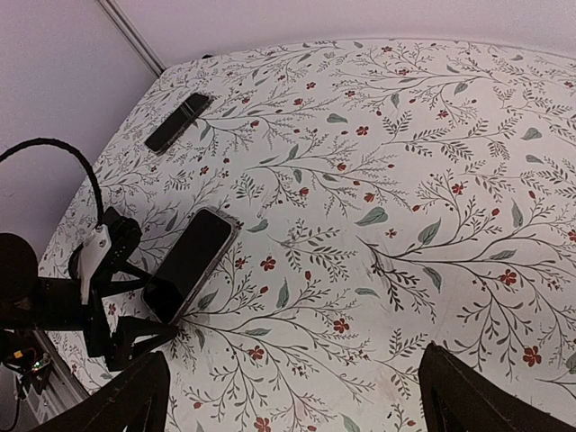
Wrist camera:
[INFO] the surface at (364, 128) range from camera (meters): 0.372
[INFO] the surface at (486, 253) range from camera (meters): 0.244
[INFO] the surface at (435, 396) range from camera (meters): 0.083
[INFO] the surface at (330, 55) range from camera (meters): 0.482
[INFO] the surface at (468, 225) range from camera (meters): 0.264
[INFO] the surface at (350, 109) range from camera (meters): 0.397
